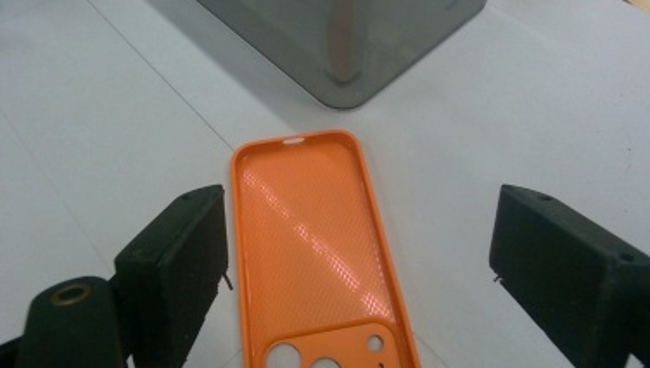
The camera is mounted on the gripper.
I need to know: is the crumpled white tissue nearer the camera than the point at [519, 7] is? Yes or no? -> not in the image
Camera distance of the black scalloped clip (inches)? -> no black scalloped clip in this image
